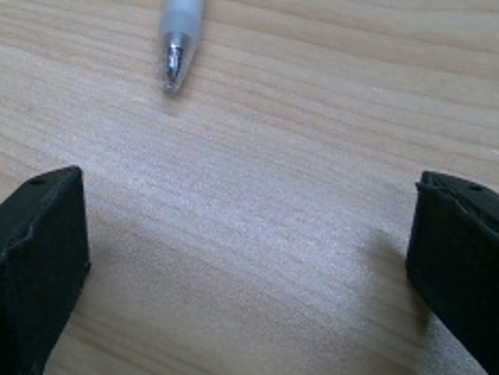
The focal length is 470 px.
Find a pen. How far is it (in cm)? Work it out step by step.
Location: (183, 24)
Endpoints: (164, 7), (200, 13)
Apparent size = √((200 − 164)² + (13 − 7)²) = 36 px
Physical size ≈ 1.0 cm
Distance from the camera = focal length × physical size ÷ apparent size = 470 × 1.0 ÷ 36 = 13.1 cm
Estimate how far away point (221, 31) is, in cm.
13.8
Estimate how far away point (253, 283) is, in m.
0.103
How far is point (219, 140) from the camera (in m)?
0.121
